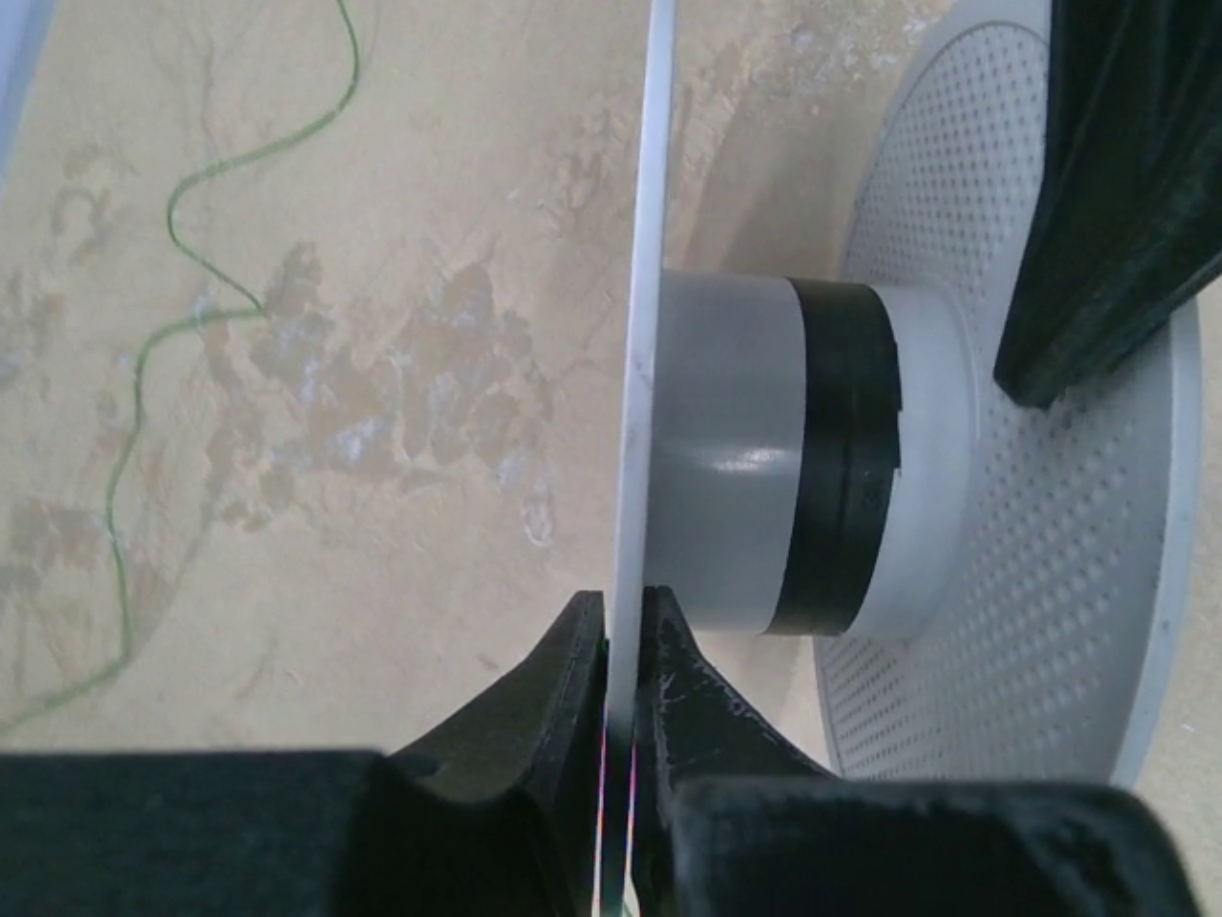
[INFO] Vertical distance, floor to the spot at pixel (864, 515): 13.9 centimetres.
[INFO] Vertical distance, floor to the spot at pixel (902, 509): 13.9 centimetres.
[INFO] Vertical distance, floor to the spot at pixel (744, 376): 14.6 centimetres.
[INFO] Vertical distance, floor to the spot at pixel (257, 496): 0.0 centimetres.
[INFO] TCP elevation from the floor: 15.4 centimetres.
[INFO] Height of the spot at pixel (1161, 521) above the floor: 18.7 centimetres.
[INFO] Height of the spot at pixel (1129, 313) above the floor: 19.6 centimetres.
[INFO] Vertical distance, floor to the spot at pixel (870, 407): 14.0 centimetres.
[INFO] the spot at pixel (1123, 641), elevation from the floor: 18.3 centimetres.
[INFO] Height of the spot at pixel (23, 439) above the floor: 0.0 centimetres.
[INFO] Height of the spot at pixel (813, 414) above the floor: 14.3 centimetres.
